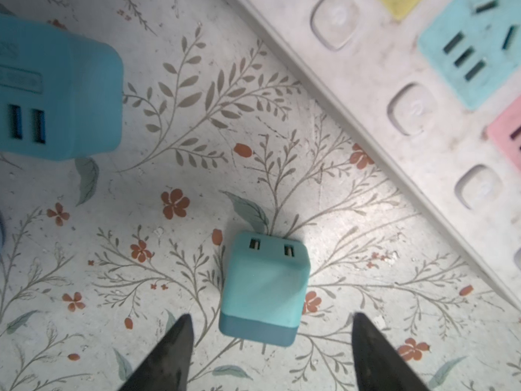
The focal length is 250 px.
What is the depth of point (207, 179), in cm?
13.6
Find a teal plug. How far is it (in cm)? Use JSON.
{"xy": [263, 283], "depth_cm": 12.2}
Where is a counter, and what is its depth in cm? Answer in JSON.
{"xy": [184, 162], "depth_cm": 13.5}
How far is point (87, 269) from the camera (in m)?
0.152
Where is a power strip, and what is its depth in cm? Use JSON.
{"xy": [398, 57], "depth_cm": 9.2}
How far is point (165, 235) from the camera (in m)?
0.145
